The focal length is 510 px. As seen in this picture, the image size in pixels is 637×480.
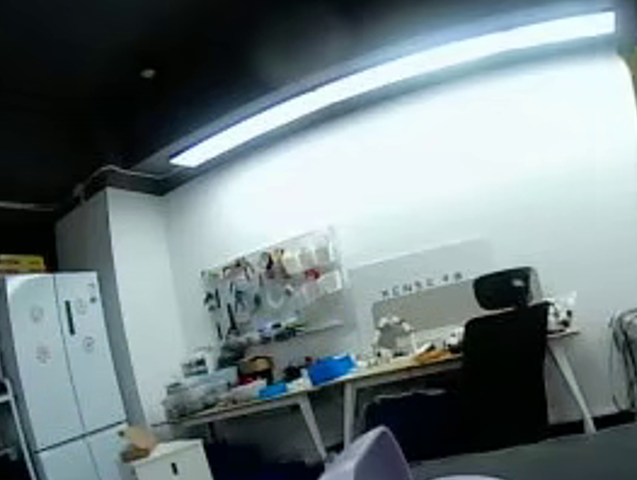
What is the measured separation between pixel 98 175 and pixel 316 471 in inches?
108.56

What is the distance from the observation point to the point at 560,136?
2.89 m

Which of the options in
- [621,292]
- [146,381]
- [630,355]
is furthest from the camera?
[146,381]

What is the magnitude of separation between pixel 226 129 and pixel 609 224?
248.4cm

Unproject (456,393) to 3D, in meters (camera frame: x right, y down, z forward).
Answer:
(0.584, 0.656, 2.057)

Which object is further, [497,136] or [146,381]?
[146,381]

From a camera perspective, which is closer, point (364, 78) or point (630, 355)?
point (630, 355)

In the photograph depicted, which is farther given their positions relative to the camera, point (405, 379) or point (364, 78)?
point (364, 78)

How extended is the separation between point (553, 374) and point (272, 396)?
1641 millimetres

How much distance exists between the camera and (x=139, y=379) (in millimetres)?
3426

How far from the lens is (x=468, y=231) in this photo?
306.0 cm

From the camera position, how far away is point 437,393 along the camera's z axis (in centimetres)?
218.3

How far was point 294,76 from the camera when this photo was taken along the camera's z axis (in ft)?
10.79

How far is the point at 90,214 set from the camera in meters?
3.83

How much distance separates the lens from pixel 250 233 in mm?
3821

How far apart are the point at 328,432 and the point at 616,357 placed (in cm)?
180.7

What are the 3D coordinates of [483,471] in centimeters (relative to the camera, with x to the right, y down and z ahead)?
(18.1, 26.2, 51.5)

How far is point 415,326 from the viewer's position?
10.133 ft

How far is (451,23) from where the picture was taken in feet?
9.39

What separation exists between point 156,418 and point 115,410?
1.039 ft

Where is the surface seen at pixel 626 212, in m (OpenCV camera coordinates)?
(1.750, -0.241, 2.611)

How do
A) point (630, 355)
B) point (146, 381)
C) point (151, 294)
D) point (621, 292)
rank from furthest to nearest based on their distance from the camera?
point (151, 294), point (146, 381), point (621, 292), point (630, 355)

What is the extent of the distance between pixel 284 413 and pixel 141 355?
1.17 metres
